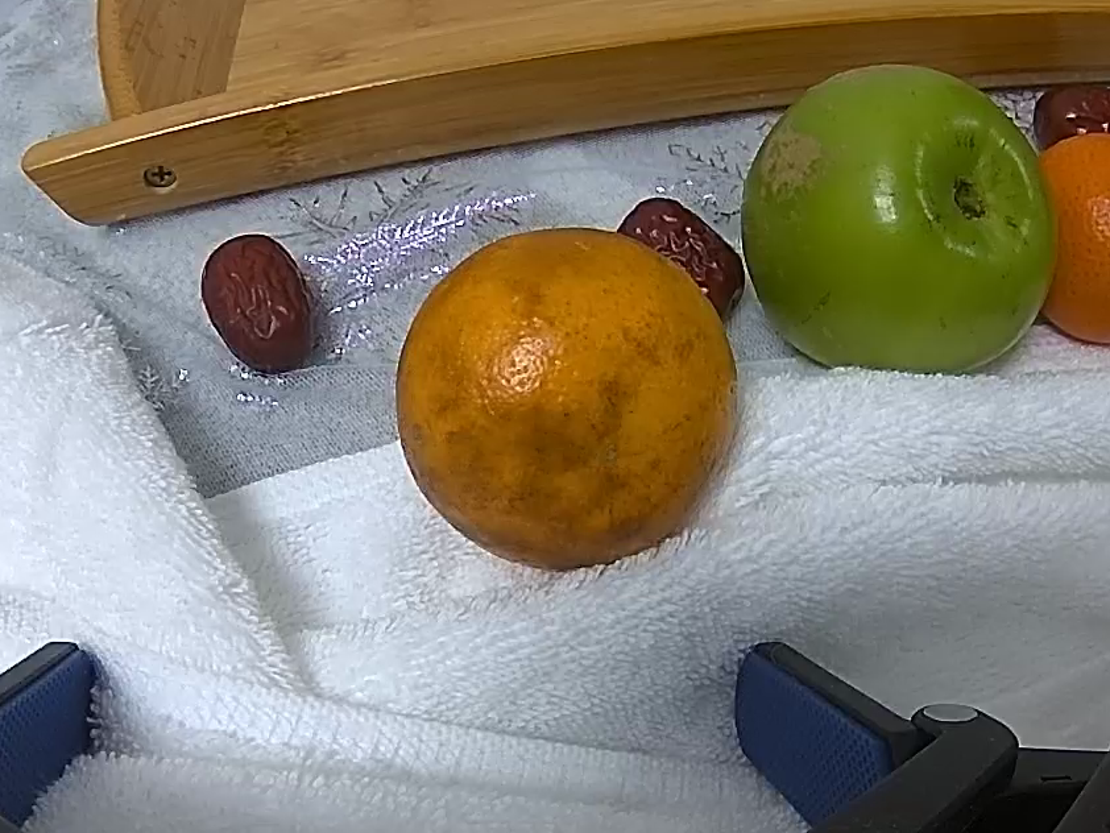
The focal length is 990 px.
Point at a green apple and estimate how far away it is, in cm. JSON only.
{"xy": [899, 233], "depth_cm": 14.2}
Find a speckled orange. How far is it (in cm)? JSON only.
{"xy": [570, 371], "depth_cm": 13.2}
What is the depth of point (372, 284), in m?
0.207
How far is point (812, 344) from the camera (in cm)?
16.3
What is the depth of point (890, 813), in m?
0.074
